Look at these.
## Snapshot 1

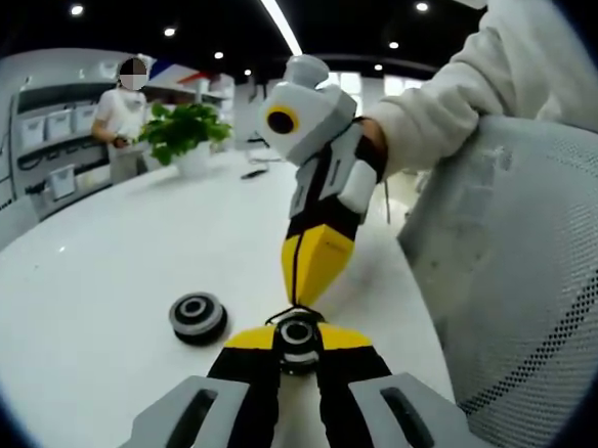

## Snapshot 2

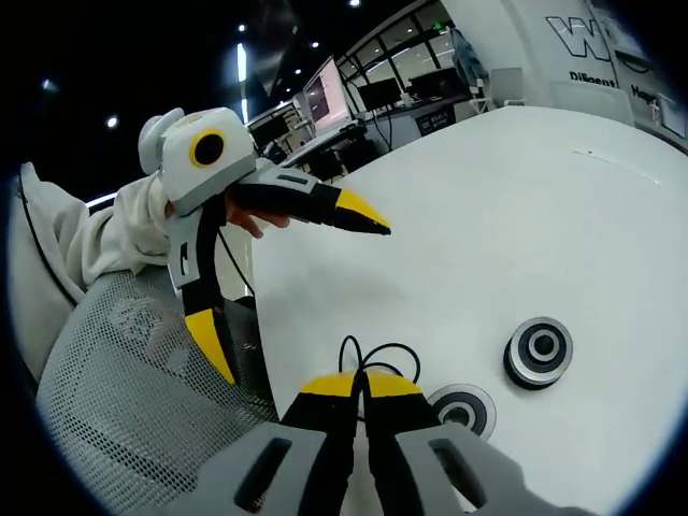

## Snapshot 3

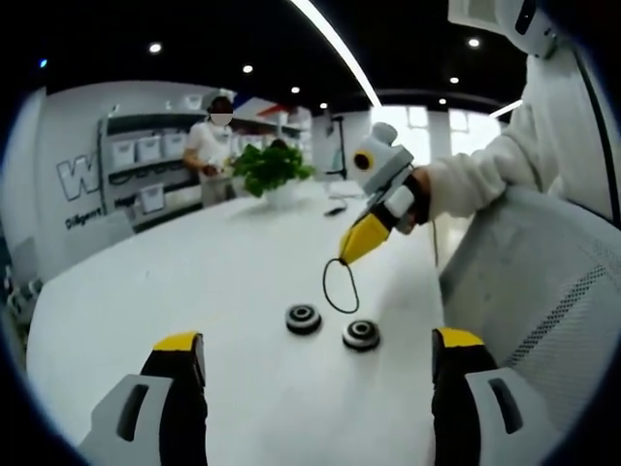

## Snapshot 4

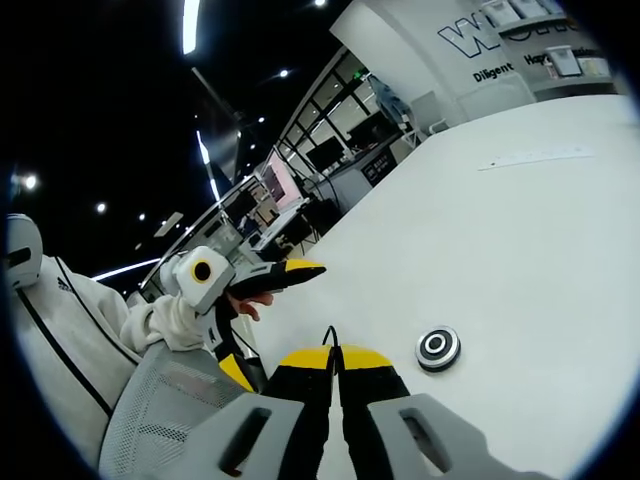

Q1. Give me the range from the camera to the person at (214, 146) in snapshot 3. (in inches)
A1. Around 54.9 in.

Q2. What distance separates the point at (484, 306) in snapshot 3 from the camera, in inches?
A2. Around 7.8 in.

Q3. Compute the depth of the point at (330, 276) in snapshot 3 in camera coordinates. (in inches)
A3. Around 14.0 in.

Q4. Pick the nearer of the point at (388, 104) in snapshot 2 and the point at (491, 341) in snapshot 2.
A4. The point at (491, 341) in snapshot 2.

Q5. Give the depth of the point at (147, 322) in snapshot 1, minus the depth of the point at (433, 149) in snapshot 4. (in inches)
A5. -22.4 in.

